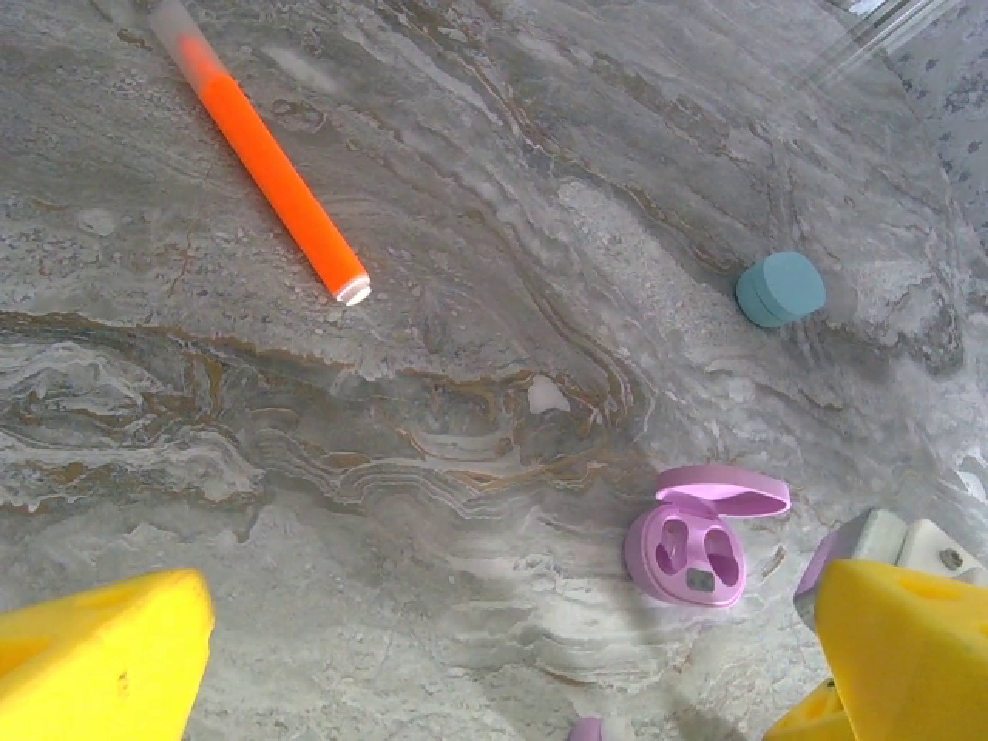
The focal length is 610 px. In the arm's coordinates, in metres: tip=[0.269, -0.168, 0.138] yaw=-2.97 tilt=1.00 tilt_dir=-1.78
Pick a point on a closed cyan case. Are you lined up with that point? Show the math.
Closed cyan case: at (780, 289)
Going straight down, the gripper lands at: (315, 629)
Offset right in the picture ≈ 0.232 m
Offset up in the picture ≈ 0.185 m
Picture right, in the arm's axes = (cos(yaw), sin(yaw)) = (cos(-2.97), sin(-2.97)) = (-0.985, -0.171)
Picture up, in the arm's axes = (-sin(yaw), cos(yaw)) = (0.171, -0.985)
Move = offset right × picture right + offset up × picture up = 0.232 × (-0.985, -0.171) + 0.185 × (0.171, -0.985) = (-0.197, -0.222) m
New position = tip + move = (0.269, -0.168) + (-0.197, -0.222) = (0.072, -0.390) m
Distance to move = √((-0.197)² + (-0.222)²) = 0.297 m
Lined up (within 0.02 m)? 0.297 ≥ 0.02, so no
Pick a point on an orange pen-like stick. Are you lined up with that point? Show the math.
Orange pen-like stick: at (270, 162)
Going straight down, the gripper lands at: (315, 629)
Offset right in the picture ≈ -0.042 m
Offset up in the picture ≈ 0.160 m
Picture right, in the arm's axes = (cos(yaw), sin(yaw)) = (cos(-2.97), sin(-2.97)) = (-0.985, -0.171)
Picture up, in the arm's axes = (-sin(yaw), cos(yaw)) = (0.171, -0.985)
Move = offset right × picture right + offset up × picture up = -0.042 × (-0.985, -0.171) + 0.160 × (0.171, -0.985) = (0.069, -0.150) m
New position = tip + move = (0.269, -0.168) + (0.069, -0.150) = (0.338, -0.318) m
Distance to move = √(0.069² + (-0.150)²) = 0.165 m
Lined up (within 0.02 m)? 0.165 ≥ 0.02, so no
